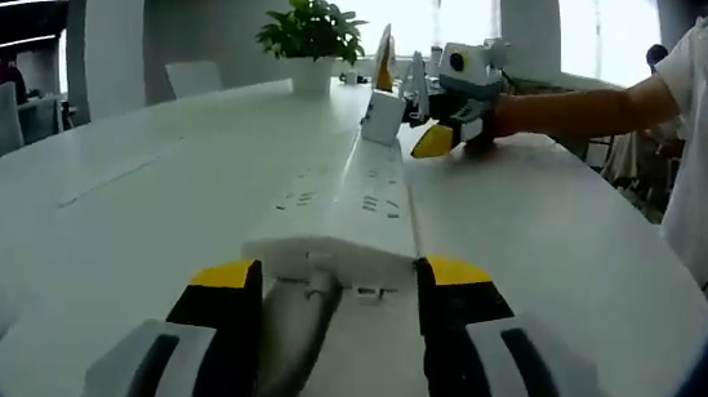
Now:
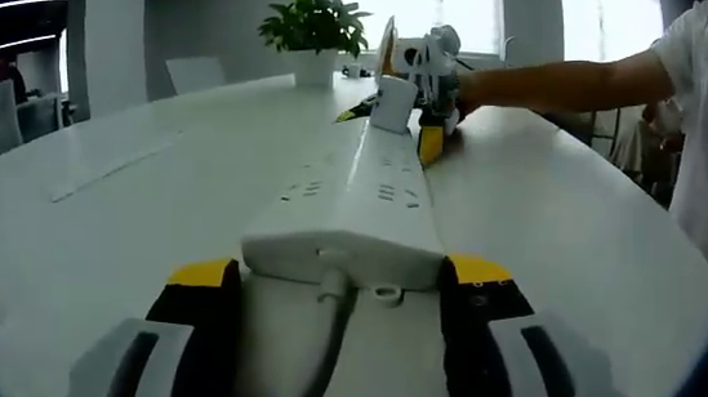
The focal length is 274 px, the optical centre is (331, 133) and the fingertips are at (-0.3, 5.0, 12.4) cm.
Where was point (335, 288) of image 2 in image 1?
[322, 286]
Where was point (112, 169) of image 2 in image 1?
[117, 174]
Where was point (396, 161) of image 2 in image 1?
[382, 173]
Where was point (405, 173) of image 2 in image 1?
[390, 185]
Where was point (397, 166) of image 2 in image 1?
[383, 178]
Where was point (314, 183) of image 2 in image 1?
[306, 194]
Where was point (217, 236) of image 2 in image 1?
[218, 242]
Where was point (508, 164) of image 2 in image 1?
[496, 176]
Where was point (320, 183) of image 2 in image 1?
[312, 194]
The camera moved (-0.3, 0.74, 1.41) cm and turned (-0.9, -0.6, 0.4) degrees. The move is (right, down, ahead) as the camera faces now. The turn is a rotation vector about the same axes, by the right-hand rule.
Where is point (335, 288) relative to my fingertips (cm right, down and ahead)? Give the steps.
Same point in image 1: (322, 286)
Lens distortion: too large to triangulate
Depth: about 9.4 cm
Right of the camera: about 0.2 cm
Down from the camera: about 6.0 cm
Offset = (right, down, depth) - fingertips = (0.2, 6.0, 9.4) - (-0.3, 5.0, 12.4) = (0.5, 1.0, -3.0) cm
Would the fingertips close on that exact spot? maybe
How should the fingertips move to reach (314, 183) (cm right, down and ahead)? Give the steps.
Same point in image 1: (306, 194)
Lens distortion: small
Without the rotation = (306, 194) rotated by (0.9, 0.6, -0.4) degrees = (309, 190)
Shift in y = 190 - 183 = 7 px, too small to triangulate
Depth: about 15.1 cm
Right of the camera = (x - centre x) * depth / focal length = (314 - 331) * 15.1 / 274 = -0.9 cm
Down from the camera = (y - centre y) * depth / focal length = (183 - 133) * 15.1 / 274 = 2.8 cm
Offset = (right, down, depth) - fingertips = (-0.9, 2.8, 15.1) - (-0.3, 5.0, 12.4) = (-0.6, -2.2, 2.7) cm
Would the fingertips close on that exact spot? no
